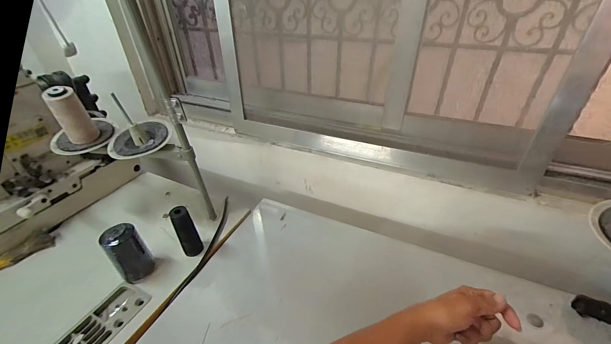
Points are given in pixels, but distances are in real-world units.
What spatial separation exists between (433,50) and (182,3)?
815 mm

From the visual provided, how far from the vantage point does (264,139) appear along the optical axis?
32.12 inches

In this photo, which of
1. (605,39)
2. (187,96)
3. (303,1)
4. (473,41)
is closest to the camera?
(605,39)

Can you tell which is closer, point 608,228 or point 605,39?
point 608,228

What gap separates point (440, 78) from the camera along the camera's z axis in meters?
0.701

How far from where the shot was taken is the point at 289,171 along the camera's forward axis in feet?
2.655

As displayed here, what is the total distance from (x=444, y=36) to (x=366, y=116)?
0.257 m

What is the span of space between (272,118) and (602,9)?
666 mm

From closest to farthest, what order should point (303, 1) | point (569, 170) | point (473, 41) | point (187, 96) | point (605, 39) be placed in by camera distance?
point (605, 39)
point (569, 170)
point (473, 41)
point (303, 1)
point (187, 96)

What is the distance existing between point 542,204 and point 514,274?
0.186 meters

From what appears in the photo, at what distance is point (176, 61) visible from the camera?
958 millimetres

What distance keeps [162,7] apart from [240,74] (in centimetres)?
39.3

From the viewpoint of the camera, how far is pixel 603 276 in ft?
1.751

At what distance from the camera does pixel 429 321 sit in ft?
1.127

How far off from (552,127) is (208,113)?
920mm

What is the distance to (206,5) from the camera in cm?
90.4

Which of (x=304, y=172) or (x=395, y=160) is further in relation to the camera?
(x=304, y=172)

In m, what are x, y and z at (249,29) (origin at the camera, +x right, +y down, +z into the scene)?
(-0.175, -0.446, 0.856)

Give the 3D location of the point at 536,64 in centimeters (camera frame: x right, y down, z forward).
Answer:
(51.5, -24.0, 60.9)

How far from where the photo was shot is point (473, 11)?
61.0 cm

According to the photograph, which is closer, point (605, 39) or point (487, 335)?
point (487, 335)

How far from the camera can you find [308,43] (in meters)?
0.815

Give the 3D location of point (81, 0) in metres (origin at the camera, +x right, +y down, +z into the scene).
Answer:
(-0.682, -0.523, 0.831)
